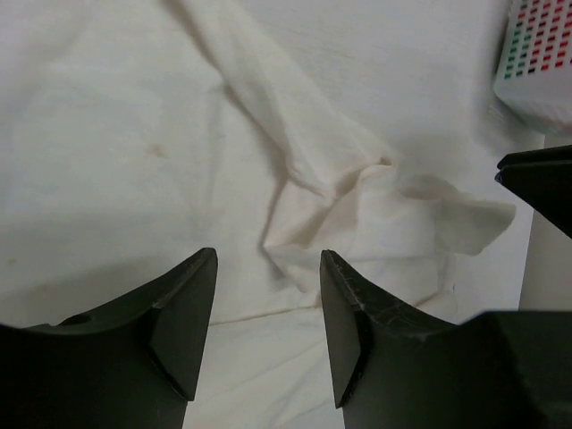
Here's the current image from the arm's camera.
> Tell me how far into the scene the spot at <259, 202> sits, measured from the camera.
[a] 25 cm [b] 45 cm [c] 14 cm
a
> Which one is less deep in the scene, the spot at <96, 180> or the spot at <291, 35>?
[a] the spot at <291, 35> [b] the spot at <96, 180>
b
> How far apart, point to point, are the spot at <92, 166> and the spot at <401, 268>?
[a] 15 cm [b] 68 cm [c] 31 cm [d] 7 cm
c
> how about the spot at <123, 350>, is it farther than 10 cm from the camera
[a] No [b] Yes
a
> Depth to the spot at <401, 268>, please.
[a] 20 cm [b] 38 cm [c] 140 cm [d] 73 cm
b
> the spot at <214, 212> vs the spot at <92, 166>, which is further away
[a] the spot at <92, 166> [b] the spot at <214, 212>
b
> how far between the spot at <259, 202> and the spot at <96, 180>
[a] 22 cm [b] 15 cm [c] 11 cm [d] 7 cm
c
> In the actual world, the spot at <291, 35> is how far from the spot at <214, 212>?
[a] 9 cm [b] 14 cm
b
